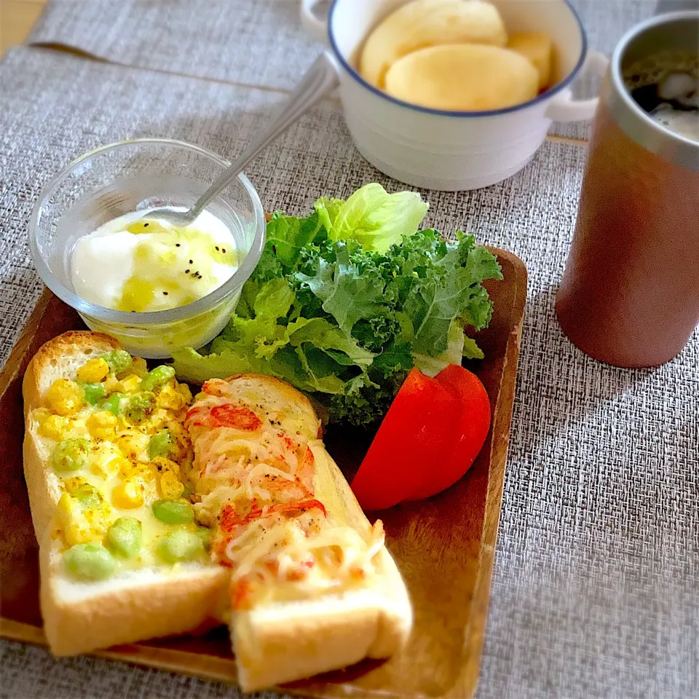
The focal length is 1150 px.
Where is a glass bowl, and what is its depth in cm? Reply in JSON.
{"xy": [129, 193], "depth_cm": 48.4}
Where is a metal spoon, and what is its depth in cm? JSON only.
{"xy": [265, 137], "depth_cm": 44.0}
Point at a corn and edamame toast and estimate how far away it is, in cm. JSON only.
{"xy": [113, 498], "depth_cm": 38.5}
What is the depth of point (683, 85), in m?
0.404
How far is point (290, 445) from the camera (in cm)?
40.5
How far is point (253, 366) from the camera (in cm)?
44.2
